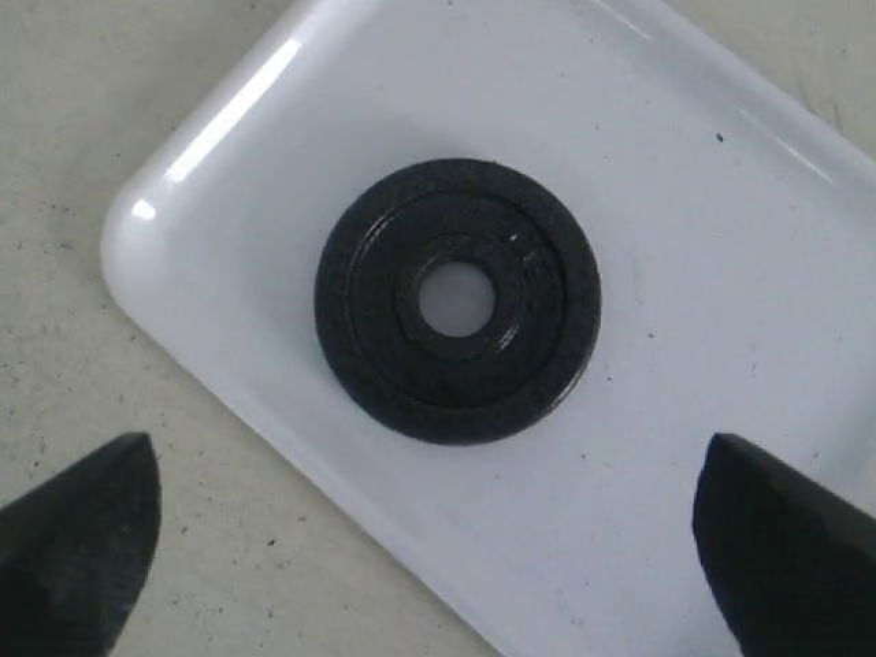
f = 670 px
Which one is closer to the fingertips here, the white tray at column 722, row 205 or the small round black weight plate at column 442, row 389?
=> small round black weight plate
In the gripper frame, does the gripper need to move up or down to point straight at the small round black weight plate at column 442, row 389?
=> down
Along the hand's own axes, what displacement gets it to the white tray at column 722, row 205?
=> right: 0.101 m, then up: 0.020 m, then forward: 0.130 m
